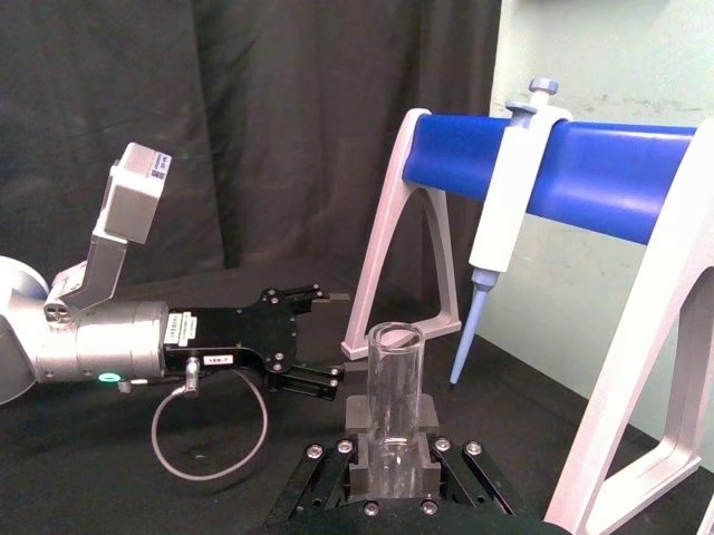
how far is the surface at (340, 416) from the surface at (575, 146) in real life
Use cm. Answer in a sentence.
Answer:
The vector from the surface at (575, 146) to the surface at (340, 416) has a length of 30.8 cm.
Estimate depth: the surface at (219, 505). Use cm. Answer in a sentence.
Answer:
The camera is separated from the surface at (219, 505) by 32.6 cm.
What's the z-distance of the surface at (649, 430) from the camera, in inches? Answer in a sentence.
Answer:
From where the picture was taken, the surface at (649, 430) is about 27.9 in away.
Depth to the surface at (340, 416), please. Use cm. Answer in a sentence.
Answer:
The surface at (340, 416) sits 42.5 cm from the camera.
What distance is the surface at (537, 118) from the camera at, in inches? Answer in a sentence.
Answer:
The range from the camera to the surface at (537, 118) is 11.8 in.
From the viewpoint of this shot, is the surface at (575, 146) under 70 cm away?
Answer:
yes
